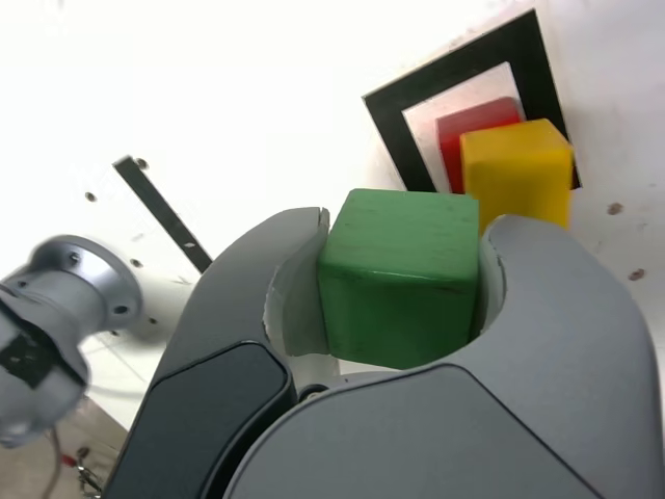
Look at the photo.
Looking at the green cube at (400,276) and point (183,70), the one further back is point (183,70).
In this image, the depth of point (272,401) is roughly 2.5 inches.
Between point (551,199) and point (553,350), the one that lies farther from the camera is point (551,199).
The distance from the green cube at (400,276) to point (601,235) is 9.0 inches.
The distance from the camera to point (601,235) is 10.2 inches.
Judging by eye, point (426,77) is 9.0 inches from the camera.
Judging by eye, point (30,28) is 10.2 inches from the camera.
